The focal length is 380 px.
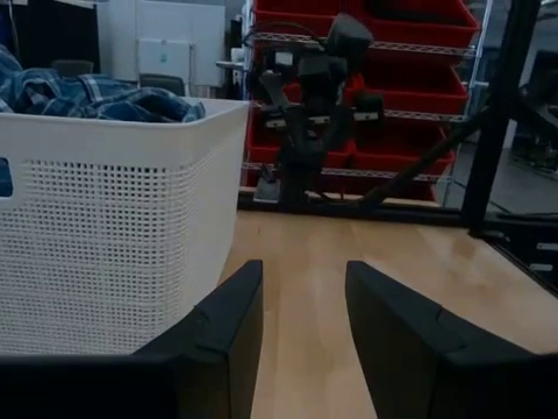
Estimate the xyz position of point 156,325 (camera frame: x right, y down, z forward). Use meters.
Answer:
(-0.082, 0.077, 0.248)

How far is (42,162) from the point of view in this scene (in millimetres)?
200

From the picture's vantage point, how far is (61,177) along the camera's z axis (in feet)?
0.676

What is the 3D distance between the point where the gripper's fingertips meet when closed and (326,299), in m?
0.374

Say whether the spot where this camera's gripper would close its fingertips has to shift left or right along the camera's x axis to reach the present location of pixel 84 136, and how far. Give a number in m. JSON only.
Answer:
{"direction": "left", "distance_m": 0.110}

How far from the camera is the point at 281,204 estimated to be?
2.524 ft

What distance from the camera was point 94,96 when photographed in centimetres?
30.4

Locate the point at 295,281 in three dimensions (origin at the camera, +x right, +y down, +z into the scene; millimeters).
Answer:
(22, 96, 505)

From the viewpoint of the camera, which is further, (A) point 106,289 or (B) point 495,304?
(B) point 495,304

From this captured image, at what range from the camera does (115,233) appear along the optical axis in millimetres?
219

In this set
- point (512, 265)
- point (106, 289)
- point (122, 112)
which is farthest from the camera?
point (512, 265)

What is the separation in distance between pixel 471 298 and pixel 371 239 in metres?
0.205

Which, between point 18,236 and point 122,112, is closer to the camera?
point 18,236

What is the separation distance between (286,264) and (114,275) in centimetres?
33.8

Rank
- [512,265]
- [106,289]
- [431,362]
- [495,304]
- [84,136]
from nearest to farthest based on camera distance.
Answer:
[431,362] → [84,136] → [106,289] → [495,304] → [512,265]

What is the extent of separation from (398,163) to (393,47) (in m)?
0.640

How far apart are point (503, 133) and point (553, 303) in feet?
1.132

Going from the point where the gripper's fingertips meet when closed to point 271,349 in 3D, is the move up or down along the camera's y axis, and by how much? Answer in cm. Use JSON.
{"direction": "down", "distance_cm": 11.9}

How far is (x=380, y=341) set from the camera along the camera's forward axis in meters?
0.082

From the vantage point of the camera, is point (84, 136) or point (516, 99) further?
point (516, 99)

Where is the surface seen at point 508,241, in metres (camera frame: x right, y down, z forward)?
(0.462, 0.065, 0.757)

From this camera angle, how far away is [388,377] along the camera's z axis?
0.259 ft

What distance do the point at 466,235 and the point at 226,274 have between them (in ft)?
1.589

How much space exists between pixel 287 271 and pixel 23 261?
1.149 feet

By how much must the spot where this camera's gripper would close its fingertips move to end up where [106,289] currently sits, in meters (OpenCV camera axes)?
(-0.118, 0.030, 0.126)

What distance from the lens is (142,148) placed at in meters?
0.198

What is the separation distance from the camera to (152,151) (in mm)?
199
